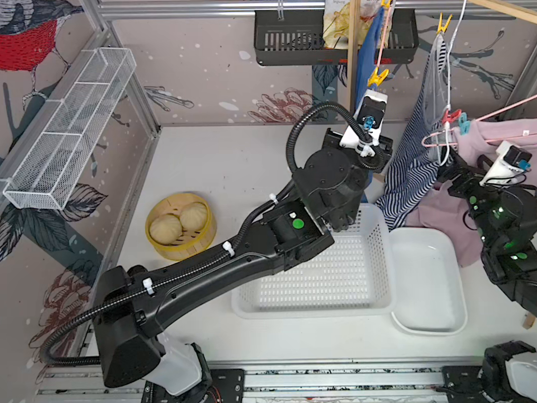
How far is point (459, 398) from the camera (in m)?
0.734
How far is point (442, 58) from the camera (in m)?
0.856
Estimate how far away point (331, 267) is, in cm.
91.8
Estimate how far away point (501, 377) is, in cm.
66.1
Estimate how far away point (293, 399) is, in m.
0.742
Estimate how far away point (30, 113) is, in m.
0.750
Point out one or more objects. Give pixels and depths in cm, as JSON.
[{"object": "white wire mesh shelf", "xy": [43, 178], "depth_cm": 70.8}, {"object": "white plastic tray", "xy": [424, 290], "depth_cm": 88.2}]
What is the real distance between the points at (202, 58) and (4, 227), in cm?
63.7
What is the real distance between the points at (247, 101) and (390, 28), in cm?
54.3
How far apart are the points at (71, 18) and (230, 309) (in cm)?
76.9
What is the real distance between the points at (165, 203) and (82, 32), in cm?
47.7
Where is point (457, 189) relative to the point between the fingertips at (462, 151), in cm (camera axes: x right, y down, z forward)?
-3.9, 7.3, -7.2
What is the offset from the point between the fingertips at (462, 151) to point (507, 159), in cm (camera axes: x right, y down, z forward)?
3.3, 1.6, -11.6
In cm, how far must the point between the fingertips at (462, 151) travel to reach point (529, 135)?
12.5
